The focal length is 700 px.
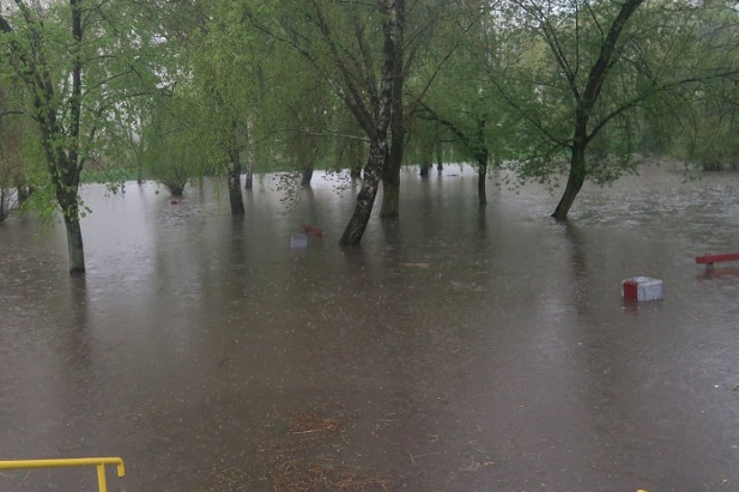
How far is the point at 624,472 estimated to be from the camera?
16.9 ft

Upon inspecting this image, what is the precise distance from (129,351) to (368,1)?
1272 cm

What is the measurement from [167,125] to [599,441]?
478 inches

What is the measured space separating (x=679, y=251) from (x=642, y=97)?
5.30m

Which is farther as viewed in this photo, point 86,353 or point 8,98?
point 8,98

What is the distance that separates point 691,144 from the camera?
19.5m

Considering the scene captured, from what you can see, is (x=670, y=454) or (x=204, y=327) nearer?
(x=670, y=454)

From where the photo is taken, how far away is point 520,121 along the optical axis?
2032 centimetres

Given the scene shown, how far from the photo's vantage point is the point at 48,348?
8895 mm

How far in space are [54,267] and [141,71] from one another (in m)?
5.25

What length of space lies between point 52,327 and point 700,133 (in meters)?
17.7

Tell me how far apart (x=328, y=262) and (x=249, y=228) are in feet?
25.1

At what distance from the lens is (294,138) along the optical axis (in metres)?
19.8

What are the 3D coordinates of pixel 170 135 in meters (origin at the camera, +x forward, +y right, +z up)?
(18.21, -5.29, 2.93)

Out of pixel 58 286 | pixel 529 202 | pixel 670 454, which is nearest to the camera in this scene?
pixel 670 454

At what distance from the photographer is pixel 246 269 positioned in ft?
46.8

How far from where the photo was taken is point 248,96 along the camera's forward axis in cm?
1461

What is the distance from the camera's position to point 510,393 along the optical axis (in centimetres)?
683

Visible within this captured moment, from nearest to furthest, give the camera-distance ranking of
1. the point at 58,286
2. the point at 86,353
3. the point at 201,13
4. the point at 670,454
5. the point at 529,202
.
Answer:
1. the point at 670,454
2. the point at 86,353
3. the point at 58,286
4. the point at 201,13
5. the point at 529,202

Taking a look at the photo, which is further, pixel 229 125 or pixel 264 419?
pixel 229 125

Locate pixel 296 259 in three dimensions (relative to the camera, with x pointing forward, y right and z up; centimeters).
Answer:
(1538, -162, -29)

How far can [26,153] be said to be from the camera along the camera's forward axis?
505 inches

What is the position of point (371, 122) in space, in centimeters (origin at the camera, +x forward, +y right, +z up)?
(1751, 5, 309)
